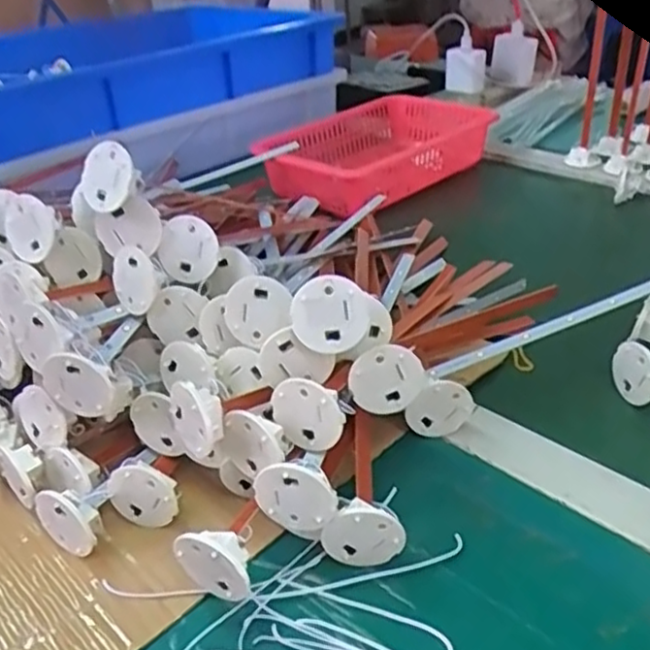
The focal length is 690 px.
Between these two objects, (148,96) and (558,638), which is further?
(148,96)

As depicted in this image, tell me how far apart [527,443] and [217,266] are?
204mm

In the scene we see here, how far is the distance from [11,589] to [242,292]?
18.5 cm

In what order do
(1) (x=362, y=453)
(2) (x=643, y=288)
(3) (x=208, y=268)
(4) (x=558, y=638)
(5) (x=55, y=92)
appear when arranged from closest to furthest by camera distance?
(4) (x=558, y=638) → (1) (x=362, y=453) → (3) (x=208, y=268) → (2) (x=643, y=288) → (5) (x=55, y=92)

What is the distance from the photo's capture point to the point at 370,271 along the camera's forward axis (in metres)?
0.515

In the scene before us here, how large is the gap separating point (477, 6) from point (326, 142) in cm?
217.8

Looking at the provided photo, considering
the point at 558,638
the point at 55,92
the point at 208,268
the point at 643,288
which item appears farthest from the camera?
the point at 55,92

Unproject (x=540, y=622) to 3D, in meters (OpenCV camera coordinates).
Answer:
(0.095, 0.131, 0.302)

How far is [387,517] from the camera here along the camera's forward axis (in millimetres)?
317

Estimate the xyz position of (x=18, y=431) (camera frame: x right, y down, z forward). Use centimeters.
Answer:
(-18.1, 6.3, 40.5)

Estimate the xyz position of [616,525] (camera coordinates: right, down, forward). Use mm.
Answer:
(147, 101, 347)

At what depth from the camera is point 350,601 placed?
31.9cm

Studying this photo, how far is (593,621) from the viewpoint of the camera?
11.82 inches

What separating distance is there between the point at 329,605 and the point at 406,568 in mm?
41

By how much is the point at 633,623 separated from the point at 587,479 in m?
0.081

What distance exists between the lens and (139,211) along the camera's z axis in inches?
15.08

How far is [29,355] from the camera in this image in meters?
0.349

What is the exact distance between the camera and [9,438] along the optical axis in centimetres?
38.9

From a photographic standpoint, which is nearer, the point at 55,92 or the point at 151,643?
the point at 151,643

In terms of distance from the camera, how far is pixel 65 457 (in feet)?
1.185

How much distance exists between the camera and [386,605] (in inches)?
12.49

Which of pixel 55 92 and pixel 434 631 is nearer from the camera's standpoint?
pixel 434 631

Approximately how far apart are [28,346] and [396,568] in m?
0.213
